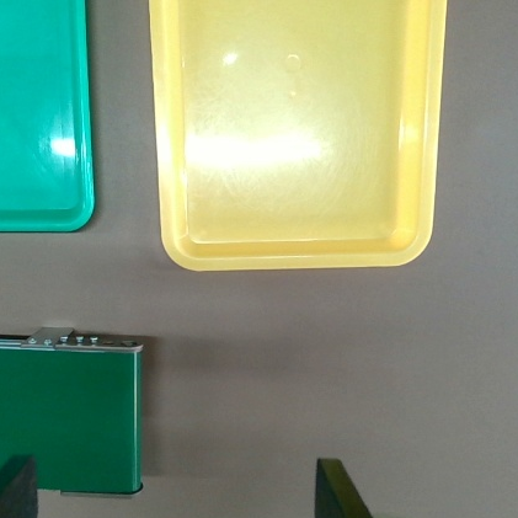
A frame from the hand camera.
1. How much higher or lower than the tool line is the yellow tray @ column 298, row 107, as seen by the wrist camera?
Up: 20.9 centimetres
2. Can you tell how far the yellow tray @ column 298, row 107 is from the camera?
46.5 centimetres
3. Is the yellow tray @ column 298, row 107 located at the right of the gripper, in this picture?
Yes
